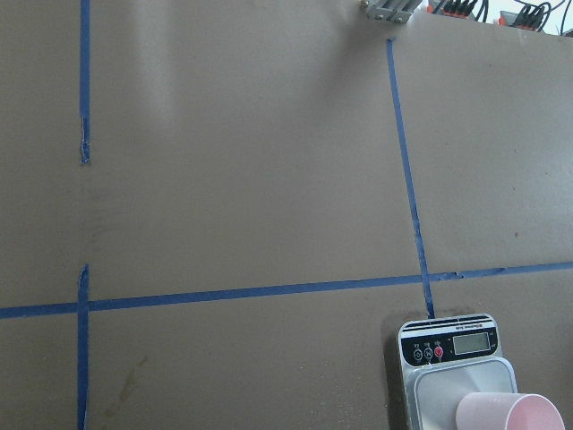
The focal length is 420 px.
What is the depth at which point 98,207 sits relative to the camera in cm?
43.3

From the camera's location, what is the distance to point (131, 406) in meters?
0.40

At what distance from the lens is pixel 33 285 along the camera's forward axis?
39.9cm

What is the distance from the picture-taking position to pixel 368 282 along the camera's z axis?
512 millimetres

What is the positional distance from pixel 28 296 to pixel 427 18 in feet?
2.13

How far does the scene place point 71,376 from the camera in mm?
393

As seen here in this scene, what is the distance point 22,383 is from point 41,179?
19.6 centimetres

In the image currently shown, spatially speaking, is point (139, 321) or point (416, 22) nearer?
point (139, 321)

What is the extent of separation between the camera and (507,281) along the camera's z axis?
58.0 centimetres

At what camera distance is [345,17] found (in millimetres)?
589

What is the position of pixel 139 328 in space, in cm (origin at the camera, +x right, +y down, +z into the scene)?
(-14.9, 11.2, 42.0)

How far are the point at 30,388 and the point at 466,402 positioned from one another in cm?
44.7

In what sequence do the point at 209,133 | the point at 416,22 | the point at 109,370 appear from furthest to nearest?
the point at 416,22, the point at 209,133, the point at 109,370

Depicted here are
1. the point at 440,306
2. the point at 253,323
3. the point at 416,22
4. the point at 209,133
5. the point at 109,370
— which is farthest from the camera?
the point at 416,22

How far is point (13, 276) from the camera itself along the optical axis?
396mm

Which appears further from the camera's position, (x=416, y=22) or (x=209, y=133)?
(x=416, y=22)

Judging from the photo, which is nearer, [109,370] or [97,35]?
[109,370]

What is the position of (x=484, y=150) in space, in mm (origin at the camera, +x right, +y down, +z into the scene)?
(294, -100, 620)

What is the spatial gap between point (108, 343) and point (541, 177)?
2.113 feet

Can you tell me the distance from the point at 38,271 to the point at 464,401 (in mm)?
473

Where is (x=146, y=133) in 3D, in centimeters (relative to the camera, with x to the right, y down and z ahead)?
(-15.7, -9.4, 46.5)

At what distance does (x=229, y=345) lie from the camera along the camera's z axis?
1.458 feet

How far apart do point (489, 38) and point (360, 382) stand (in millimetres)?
575
